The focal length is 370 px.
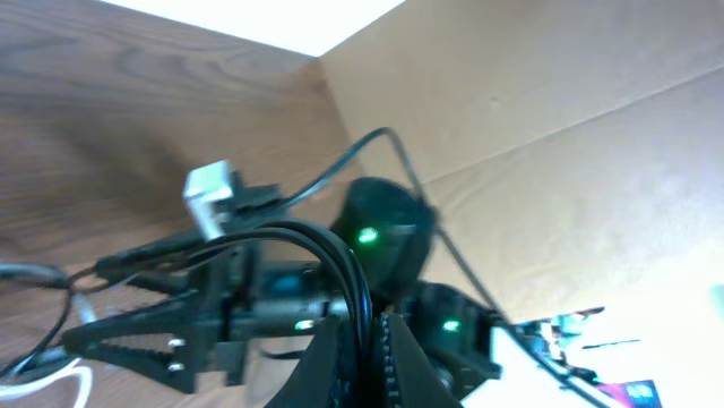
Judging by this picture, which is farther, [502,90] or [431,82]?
[431,82]

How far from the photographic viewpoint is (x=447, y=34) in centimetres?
82.2

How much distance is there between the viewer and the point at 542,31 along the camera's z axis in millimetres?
750

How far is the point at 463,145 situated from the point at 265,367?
63.0cm

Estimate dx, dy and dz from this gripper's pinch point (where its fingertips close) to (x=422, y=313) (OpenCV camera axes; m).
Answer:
(0.045, 0.049, 0.186)

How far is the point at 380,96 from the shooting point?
916 mm

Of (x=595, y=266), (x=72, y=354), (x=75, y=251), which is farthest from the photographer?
(x=595, y=266)

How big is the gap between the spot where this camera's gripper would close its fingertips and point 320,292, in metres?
0.168

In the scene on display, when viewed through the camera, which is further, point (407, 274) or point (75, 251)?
point (75, 251)

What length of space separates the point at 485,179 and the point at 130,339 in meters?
0.786

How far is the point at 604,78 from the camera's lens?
730 millimetres

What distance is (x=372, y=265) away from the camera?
0.243m

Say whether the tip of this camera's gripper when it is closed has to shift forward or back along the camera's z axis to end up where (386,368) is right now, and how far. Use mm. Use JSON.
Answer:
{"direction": "back", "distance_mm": 24}

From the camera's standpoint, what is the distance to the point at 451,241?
930 millimetres

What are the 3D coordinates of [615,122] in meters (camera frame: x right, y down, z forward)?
(0.512, -0.166, 0.741)

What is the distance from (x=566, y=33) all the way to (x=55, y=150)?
862mm

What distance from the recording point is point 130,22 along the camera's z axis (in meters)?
0.512

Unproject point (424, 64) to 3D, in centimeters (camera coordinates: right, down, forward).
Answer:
(14.0, -32.8, 85.7)

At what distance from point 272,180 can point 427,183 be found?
16.30 inches

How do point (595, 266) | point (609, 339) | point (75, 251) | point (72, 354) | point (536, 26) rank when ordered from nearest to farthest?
point (72, 354)
point (75, 251)
point (536, 26)
point (595, 266)
point (609, 339)

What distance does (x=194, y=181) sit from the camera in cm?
22.4

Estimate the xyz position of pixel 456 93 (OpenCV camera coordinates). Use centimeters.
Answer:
(21.1, -25.5, 84.4)

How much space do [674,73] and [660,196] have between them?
239 mm

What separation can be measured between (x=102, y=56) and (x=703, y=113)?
997mm

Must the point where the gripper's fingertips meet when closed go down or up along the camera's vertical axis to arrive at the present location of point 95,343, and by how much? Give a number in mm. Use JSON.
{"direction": "down", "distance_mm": 47}

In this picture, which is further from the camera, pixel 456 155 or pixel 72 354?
pixel 456 155

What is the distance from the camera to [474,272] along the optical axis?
924 mm
